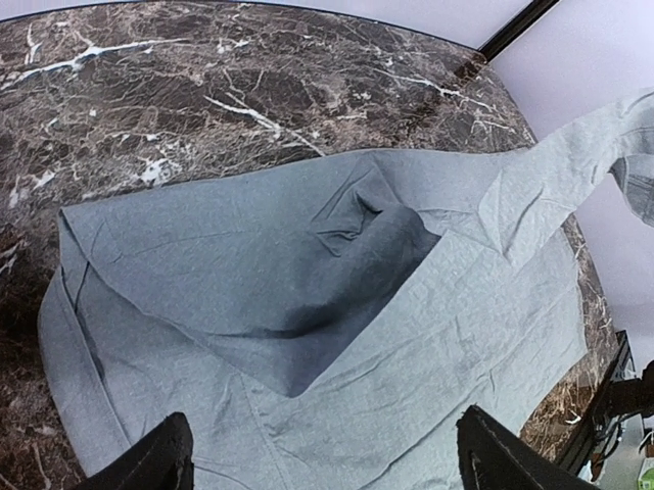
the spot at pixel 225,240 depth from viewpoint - 24.3 cm
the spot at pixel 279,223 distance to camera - 27.4 cm
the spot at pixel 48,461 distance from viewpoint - 14.9 cm
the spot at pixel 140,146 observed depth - 25.2 cm
